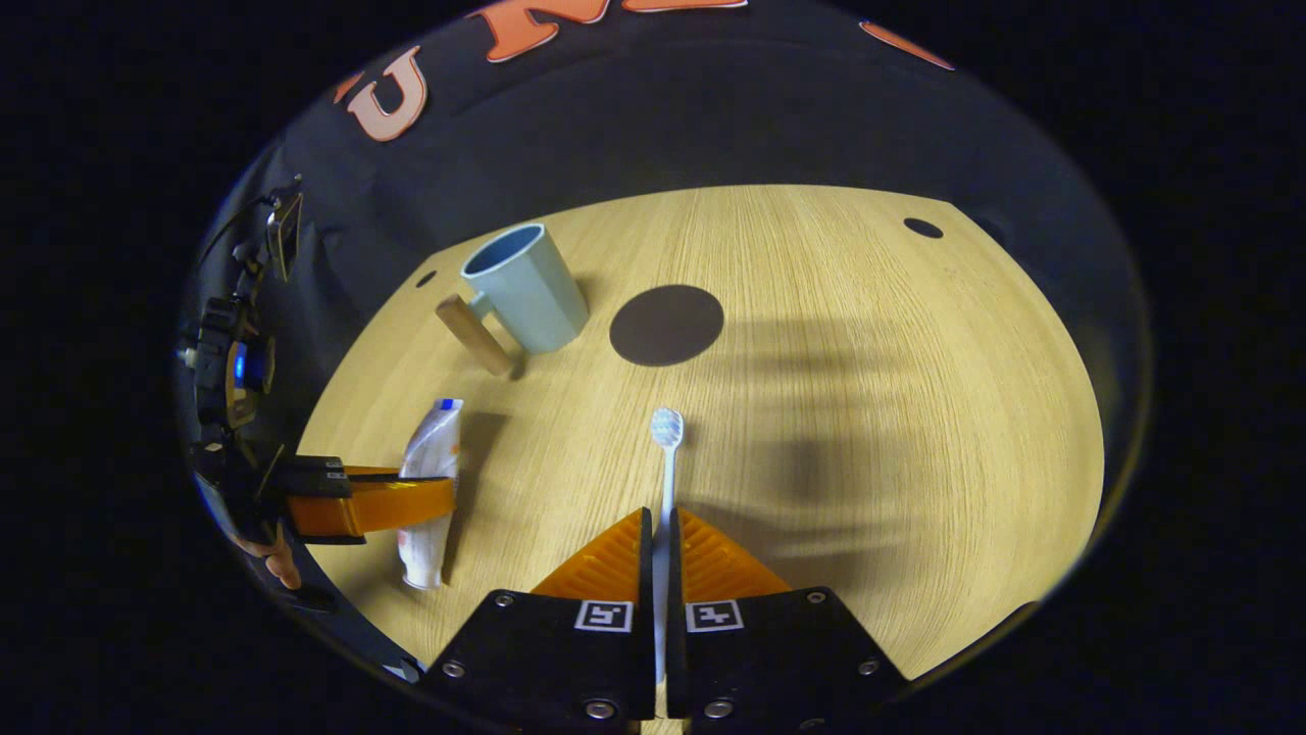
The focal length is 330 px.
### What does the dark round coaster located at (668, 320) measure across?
About 8.8 cm, judging by the image.

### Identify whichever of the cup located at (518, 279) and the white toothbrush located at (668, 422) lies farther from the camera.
The cup is more distant.

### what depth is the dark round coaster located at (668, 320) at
24.1 cm or so.

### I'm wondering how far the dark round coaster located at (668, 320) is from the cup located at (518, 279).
I'd say 11.5 cm.

